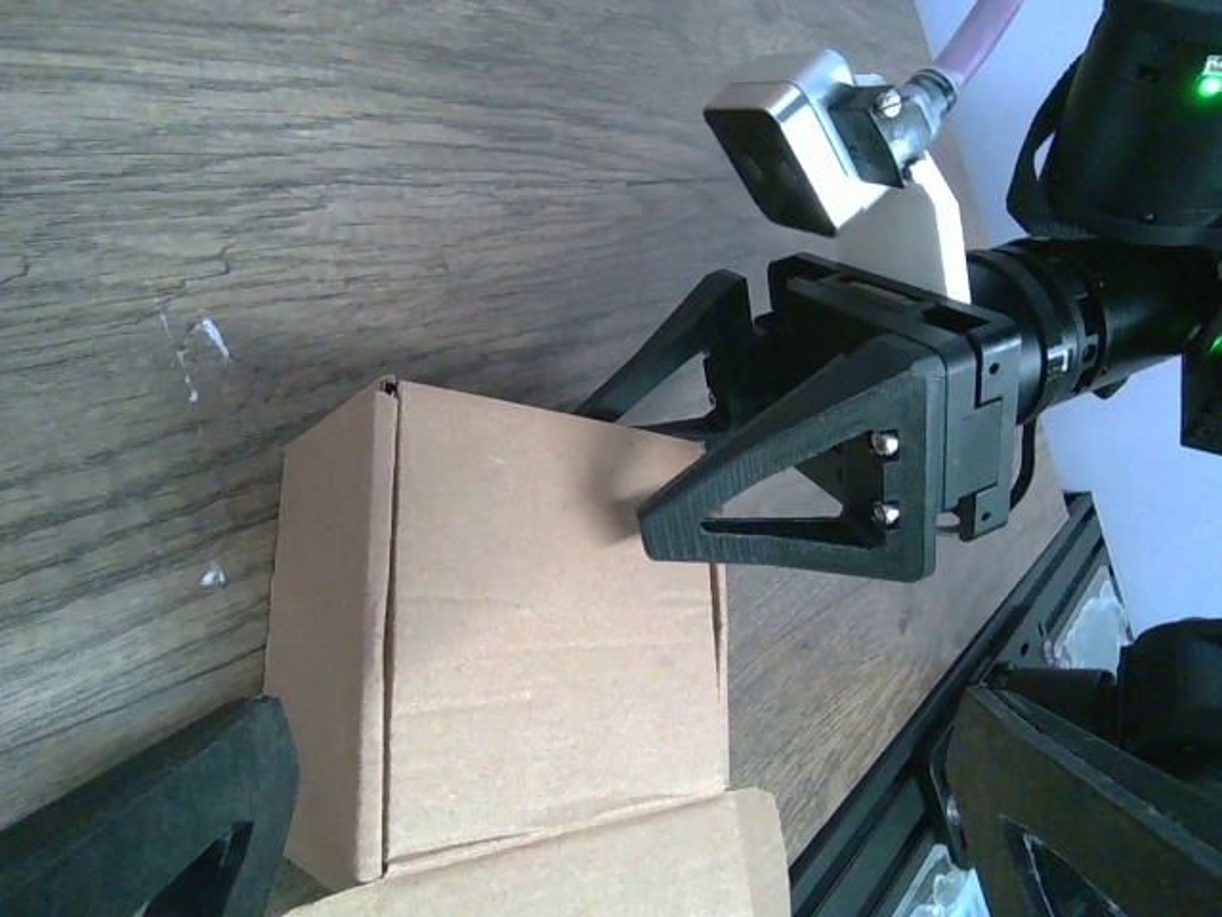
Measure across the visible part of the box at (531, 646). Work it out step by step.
Physical size: about 12.3 cm
Edge pixels: (268, 645), (724, 647)
Size in pixels = sqrt((724 - 268)^2 + (647 - 645)^2) = 456 px
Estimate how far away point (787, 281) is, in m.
0.23
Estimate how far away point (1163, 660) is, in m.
0.38
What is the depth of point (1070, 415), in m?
0.66
